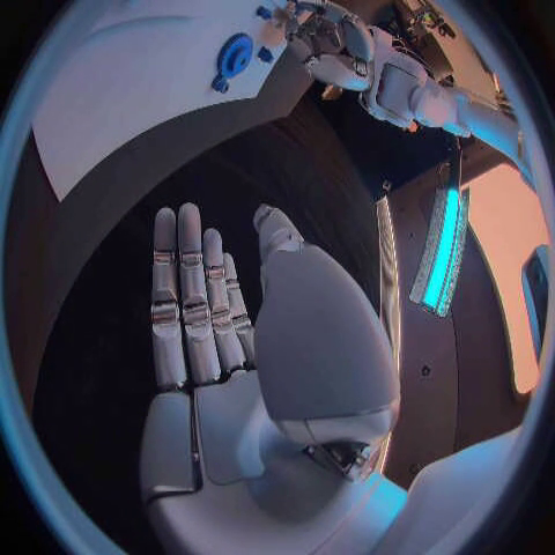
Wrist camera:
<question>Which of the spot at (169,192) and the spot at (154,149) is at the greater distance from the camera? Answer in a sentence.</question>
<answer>Between the spot at (169,192) and the spot at (154,149), the more distant from the lens is the spot at (169,192).</answer>
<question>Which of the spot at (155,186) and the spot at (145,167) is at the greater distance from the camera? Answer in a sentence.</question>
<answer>Between the spot at (155,186) and the spot at (145,167), the more distant from the lens is the spot at (155,186).</answer>
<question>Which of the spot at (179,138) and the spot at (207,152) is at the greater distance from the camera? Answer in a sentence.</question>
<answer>Between the spot at (179,138) and the spot at (207,152), the more distant from the lens is the spot at (207,152).</answer>
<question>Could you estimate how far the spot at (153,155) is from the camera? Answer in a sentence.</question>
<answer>The picture puts the spot at (153,155) at a depth of 16.5 centimeters.</answer>
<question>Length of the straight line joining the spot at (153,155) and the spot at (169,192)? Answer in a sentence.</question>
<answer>The vector from the spot at (153,155) to the spot at (169,192) has a length of 8.5 centimeters.</answer>
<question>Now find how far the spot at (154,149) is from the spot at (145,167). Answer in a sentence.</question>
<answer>From the spot at (145,167) to the spot at (154,149) it is 2.6 centimeters.</answer>
